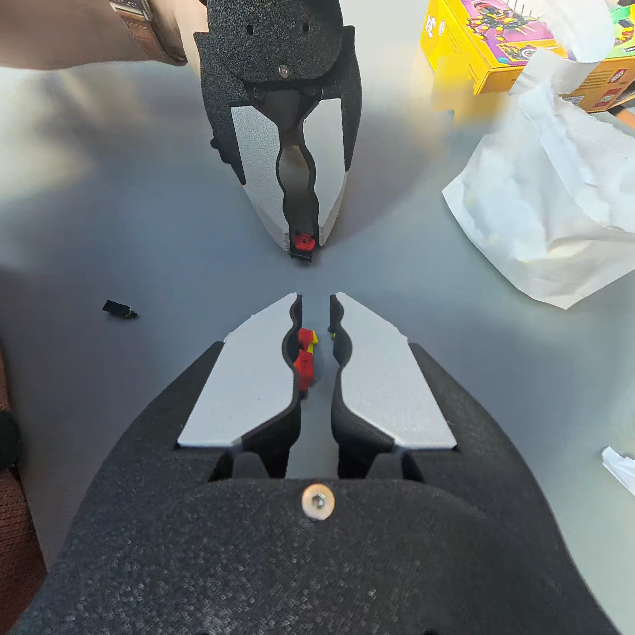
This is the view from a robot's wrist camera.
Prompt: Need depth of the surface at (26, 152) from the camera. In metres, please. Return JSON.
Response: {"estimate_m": 0.248}

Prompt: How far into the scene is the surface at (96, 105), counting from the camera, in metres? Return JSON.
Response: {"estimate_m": 0.270}

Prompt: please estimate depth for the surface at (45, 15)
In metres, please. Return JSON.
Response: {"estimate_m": 0.180}

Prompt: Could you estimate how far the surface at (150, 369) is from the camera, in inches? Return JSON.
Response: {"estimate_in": 7.3}

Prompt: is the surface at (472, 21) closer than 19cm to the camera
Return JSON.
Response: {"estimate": false}

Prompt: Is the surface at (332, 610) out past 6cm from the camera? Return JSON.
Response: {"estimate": false}

